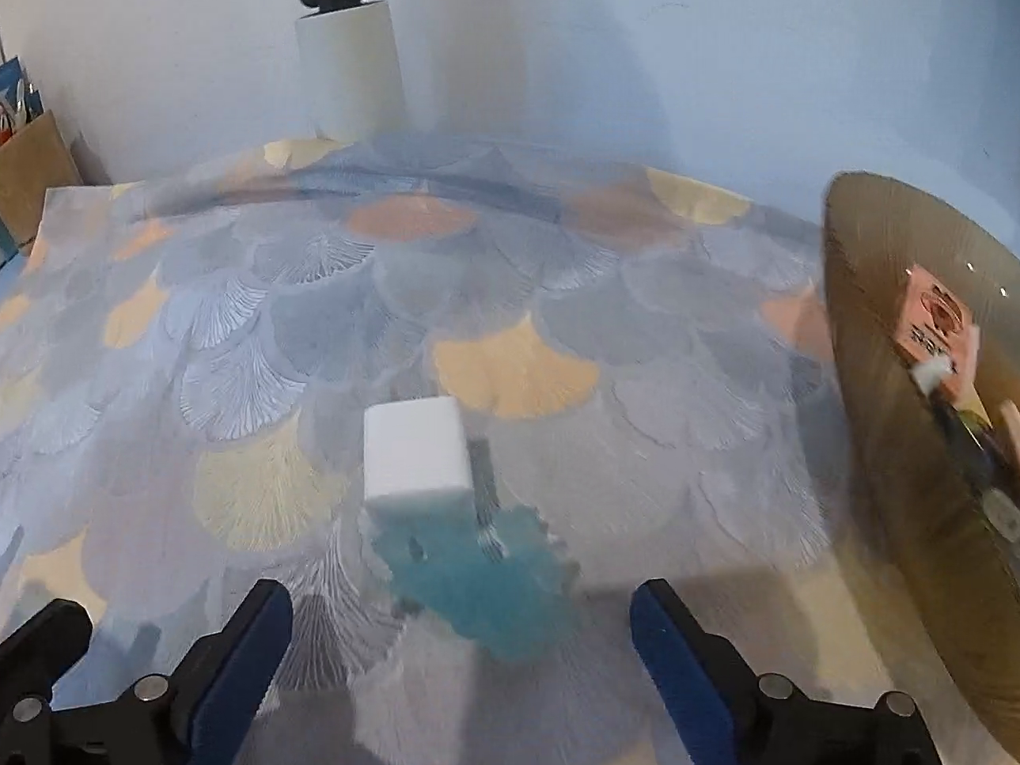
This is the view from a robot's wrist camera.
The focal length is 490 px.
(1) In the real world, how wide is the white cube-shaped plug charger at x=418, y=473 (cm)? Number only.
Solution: 2.6
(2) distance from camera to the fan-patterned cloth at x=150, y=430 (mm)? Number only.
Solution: 160
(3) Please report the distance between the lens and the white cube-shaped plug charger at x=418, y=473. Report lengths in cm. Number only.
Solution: 11.5
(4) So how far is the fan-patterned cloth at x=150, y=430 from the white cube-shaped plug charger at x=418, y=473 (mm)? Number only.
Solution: 118
